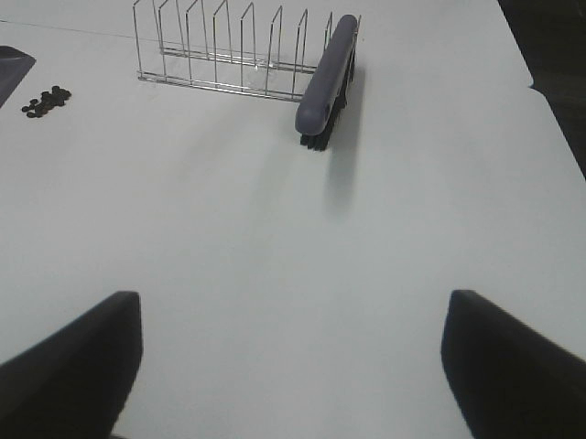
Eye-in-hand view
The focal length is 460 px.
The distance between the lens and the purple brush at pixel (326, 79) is 45.4 centimetres.
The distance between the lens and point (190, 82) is 65.3 centimetres.
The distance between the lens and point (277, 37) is 76.1 centimetres.
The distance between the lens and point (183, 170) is 52.5 centimetres.
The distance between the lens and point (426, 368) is 37.9 centimetres.
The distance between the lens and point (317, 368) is 37.2 centimetres.
